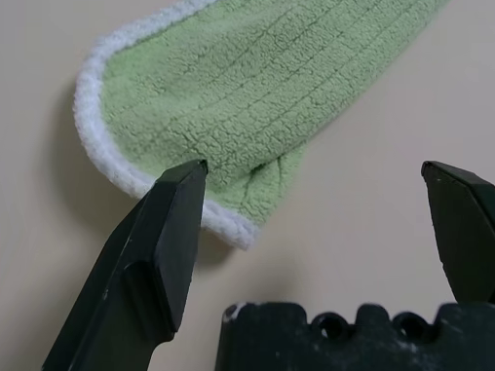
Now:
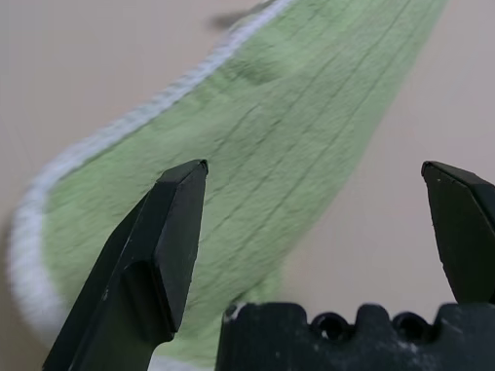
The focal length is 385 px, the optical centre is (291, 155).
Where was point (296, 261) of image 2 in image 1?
[316, 148]
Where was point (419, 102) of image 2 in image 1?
[453, 24]
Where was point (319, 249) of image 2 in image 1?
[338, 141]
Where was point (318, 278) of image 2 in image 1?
[334, 164]
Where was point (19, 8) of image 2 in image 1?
out of view
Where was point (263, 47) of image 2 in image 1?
out of view
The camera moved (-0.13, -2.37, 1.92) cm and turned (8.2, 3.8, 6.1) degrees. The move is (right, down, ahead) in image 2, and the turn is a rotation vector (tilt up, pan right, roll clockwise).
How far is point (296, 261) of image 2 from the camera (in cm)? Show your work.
In image 1: (316, 148)
Lens distortion: small
Without the rotation = (316, 148) rotated by (-8.2, -3.8, -6.1) degrees = (293, 202)
Shift in y = 202 − 261 = -59 px
Pixels from centre = 202 − 155 = 47 px
Depth = (focal length × move down − pixels from centre × move ahead) ÷ shift = (385 × (-2.37) − 47 × 1.92) ÷ (-59) = (-912.45 − 90.24) ÷ (-59) = -1002.69 ÷ (-59) = 17.0 cm
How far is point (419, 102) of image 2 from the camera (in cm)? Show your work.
In image 1: (453, 24)
Lens distortion: small
Without the rotation = (453, 24) rotated by (-8.2, -3.8, -6.1) degrees = (407, 71)
Shift in y = 71 − 102 = -31 px
Pixels from centre = 71 − 155 = -84 px
Depth = (focal length × move down − pixels from centre × move ahead) ÷ shift = (385 × (-2.37) − (-84) × 1.92) ÷ (-31) = (-912.45 − (-161.28)) ÷ (-31) = -751.17 ÷ (-31) = 24.2 cm
